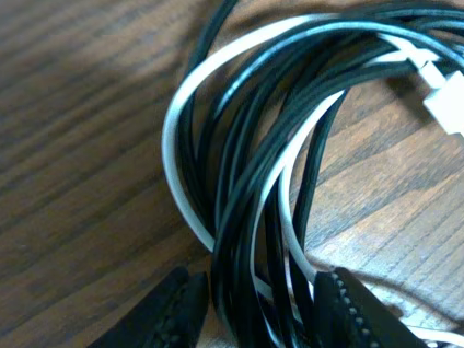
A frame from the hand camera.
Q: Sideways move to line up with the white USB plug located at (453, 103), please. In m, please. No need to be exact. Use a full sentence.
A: Lining my fingers up with the white USB plug located at (453, 103) takes a sideways move of 0.06 m right.
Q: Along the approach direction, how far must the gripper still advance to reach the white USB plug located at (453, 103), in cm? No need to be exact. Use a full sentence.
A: Measured along the approach axis, the fingertips are short of the white USB plug located at (453, 103) by 3 cm.
